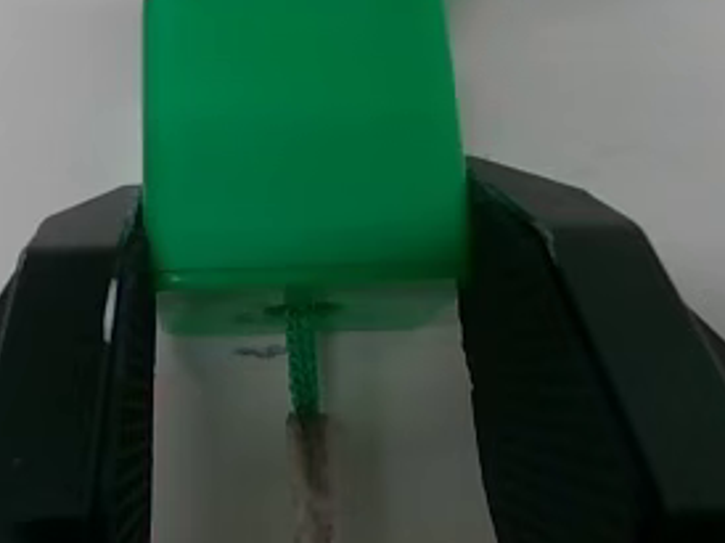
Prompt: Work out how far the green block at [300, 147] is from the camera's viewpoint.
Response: 8.4 centimeters

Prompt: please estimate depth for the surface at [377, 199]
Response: 8.4 centimeters

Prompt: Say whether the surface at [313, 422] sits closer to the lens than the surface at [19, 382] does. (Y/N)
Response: N

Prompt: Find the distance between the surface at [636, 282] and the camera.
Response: 7.4 centimeters

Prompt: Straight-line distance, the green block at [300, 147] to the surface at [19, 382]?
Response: 3.0 centimeters

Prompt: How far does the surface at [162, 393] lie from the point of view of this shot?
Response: 10.0 centimeters

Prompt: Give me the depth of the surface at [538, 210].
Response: 8.0 centimeters

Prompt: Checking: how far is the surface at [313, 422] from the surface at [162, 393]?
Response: 1.5 centimeters

